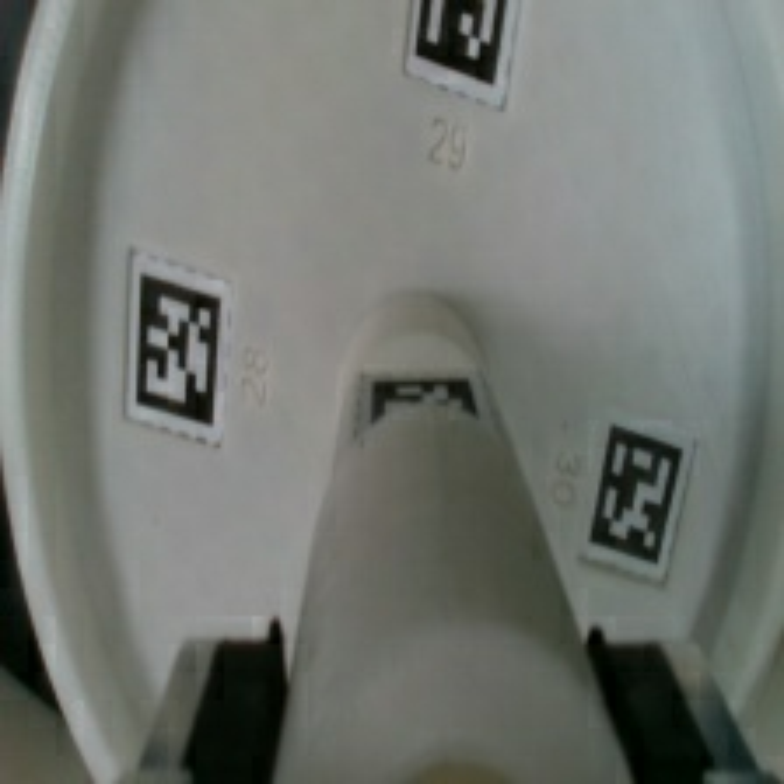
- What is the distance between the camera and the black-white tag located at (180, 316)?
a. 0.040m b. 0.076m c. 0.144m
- c
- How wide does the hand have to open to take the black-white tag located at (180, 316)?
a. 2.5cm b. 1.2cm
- a
